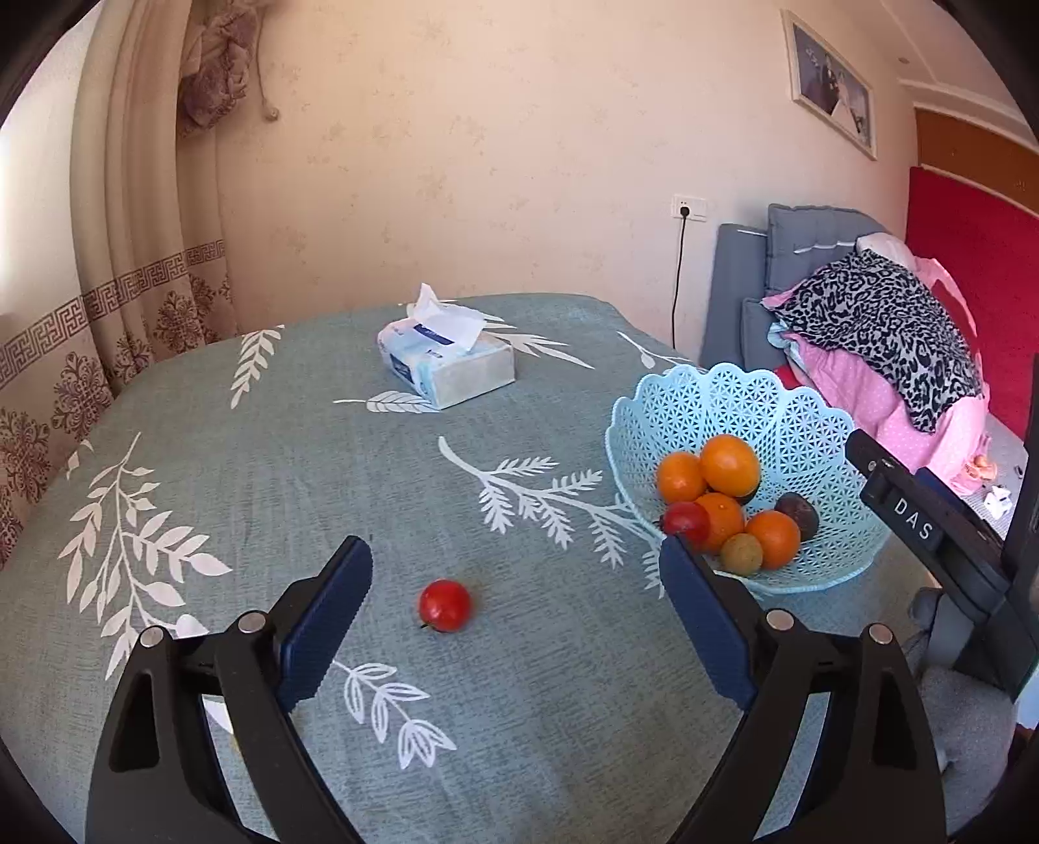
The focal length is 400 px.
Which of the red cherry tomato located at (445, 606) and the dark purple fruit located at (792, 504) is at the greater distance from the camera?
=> In terms of distance to the camera, between the red cherry tomato located at (445, 606) and the dark purple fruit located at (792, 504) the larger belongs to the dark purple fruit.
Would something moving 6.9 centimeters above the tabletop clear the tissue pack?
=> yes
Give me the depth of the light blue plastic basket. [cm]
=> From the viewpoint of this photo, the light blue plastic basket is 27.6 centimeters away.
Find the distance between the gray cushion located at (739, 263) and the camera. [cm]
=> From the viewpoint of this photo, the gray cushion located at (739, 263) is 130.0 centimeters away.
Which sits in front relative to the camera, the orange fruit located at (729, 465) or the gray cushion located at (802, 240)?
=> Of the orange fruit located at (729, 465) and the gray cushion located at (802, 240), nearest the camera position is the orange fruit.
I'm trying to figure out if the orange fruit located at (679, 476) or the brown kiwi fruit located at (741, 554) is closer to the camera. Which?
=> Looking at the orange fruit located at (679, 476) and the brown kiwi fruit located at (741, 554), the camera sits closer to the brown kiwi fruit.
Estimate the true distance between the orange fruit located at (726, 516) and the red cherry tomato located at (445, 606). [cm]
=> The straight-line distance between the orange fruit located at (726, 516) and the red cherry tomato located at (445, 606) is 17.0 centimeters.
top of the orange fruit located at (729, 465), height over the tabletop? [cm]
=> Measured up from the tabletop, the highest point of the orange fruit located at (729, 465) is at 6.1 centimeters.
